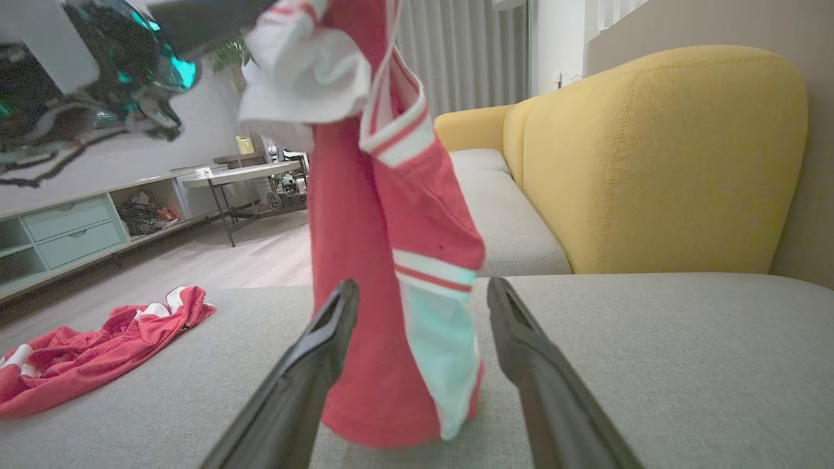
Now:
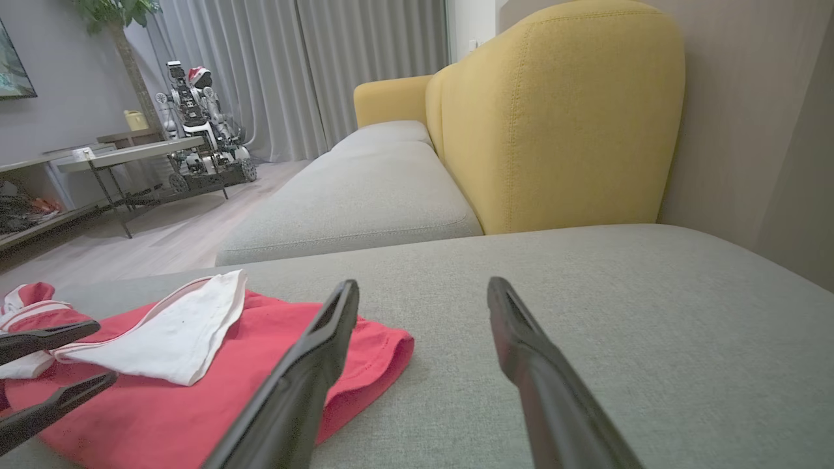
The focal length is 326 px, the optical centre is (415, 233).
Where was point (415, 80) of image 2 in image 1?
[494, 110]
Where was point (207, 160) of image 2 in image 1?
[300, 181]
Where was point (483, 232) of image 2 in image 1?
[572, 269]
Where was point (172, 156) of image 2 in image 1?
[271, 177]
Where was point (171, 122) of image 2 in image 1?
[273, 148]
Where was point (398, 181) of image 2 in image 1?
[484, 212]
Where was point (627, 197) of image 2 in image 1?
[740, 245]
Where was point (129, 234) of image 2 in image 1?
[233, 243]
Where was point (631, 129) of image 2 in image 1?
[746, 175]
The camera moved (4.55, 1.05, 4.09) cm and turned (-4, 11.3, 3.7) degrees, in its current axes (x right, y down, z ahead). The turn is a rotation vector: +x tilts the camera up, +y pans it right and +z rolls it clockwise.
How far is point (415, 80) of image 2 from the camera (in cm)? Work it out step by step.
Same point in image 1: (494, 110)
Lens distortion: small
Corrected for the turn = (494, 110) rotated by (4, -11.3, -3.7) degrees = (421, 84)
Disparity in x = 421 - 415 = 6 px, too small to triangulate
Depth by eye ≈ 243.5 cm
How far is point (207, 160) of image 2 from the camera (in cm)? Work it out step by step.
Same point in image 1: (300, 181)
Lens distortion: small
Corrected for the turn = (300, 181) rotated by (4, -11.3, -3.7) degrees = (215, 162)
Disparity in x = 215 - 207 = 8 px, too small to triangulate
Depth by eye ≈ 260.2 cm
